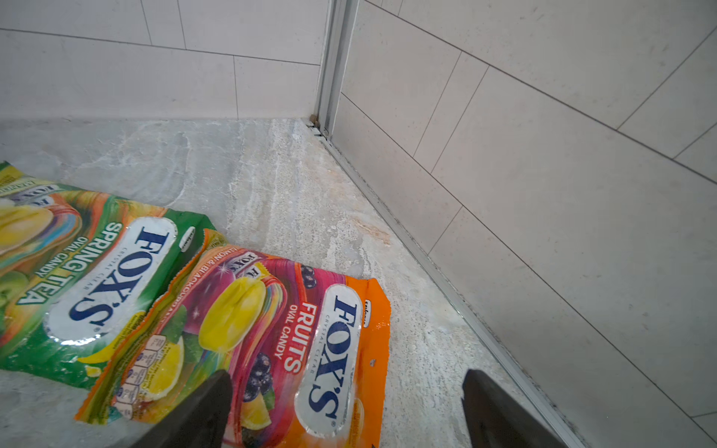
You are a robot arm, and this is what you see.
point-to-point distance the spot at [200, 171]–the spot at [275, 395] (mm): 255
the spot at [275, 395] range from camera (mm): 153
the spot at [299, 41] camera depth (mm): 395
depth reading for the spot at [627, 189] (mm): 176
